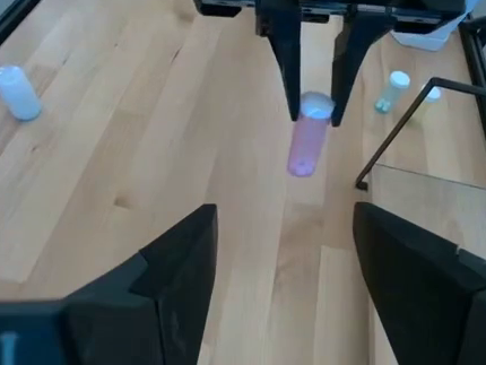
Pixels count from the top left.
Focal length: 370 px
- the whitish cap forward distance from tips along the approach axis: 159 mm
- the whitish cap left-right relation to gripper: right
